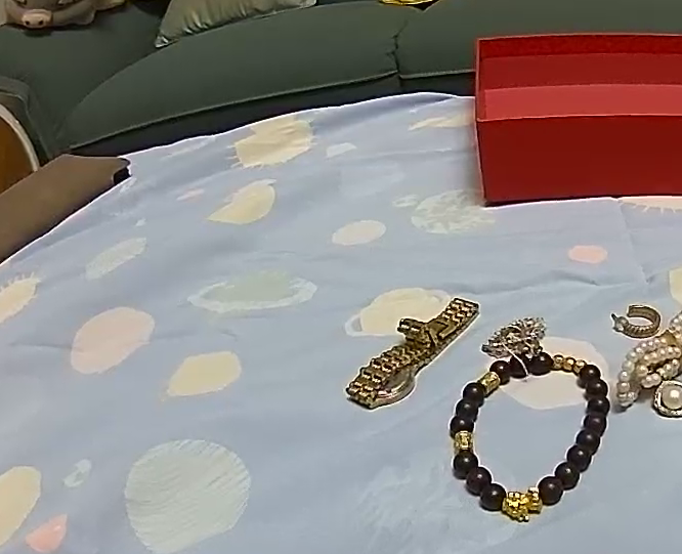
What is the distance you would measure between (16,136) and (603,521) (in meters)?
1.339

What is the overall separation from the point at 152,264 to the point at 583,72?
0.383 meters

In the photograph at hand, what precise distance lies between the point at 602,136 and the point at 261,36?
1015 mm

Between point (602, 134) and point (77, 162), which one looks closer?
point (602, 134)

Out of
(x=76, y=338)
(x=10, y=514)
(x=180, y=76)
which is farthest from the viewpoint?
(x=180, y=76)

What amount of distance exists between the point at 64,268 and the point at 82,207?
0.129 metres

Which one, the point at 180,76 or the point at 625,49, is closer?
the point at 625,49

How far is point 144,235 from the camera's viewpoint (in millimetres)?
435

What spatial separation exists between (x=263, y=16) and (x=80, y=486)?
51.72 inches

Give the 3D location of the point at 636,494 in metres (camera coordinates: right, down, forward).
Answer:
(0.088, 0.063, 0.167)

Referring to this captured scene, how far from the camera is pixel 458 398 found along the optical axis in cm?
22.2

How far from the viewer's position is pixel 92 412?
0.894 feet

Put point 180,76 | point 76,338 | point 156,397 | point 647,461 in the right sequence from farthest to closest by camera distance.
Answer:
point 180,76 > point 76,338 > point 156,397 > point 647,461

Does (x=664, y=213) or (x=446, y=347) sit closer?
(x=446, y=347)

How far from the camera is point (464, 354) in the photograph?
242 mm

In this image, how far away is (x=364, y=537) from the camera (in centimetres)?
18.0

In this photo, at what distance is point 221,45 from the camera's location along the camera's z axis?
1213 mm

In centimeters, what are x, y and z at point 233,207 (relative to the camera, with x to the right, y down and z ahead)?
(-6.7, -4.5, 39.4)

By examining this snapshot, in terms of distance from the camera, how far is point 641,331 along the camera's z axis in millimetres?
227

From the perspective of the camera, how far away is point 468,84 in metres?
0.998

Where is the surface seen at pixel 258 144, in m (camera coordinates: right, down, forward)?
(-0.069, -0.109, 0.511)

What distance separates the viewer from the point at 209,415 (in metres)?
0.248

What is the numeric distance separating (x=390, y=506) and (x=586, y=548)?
0.062 metres
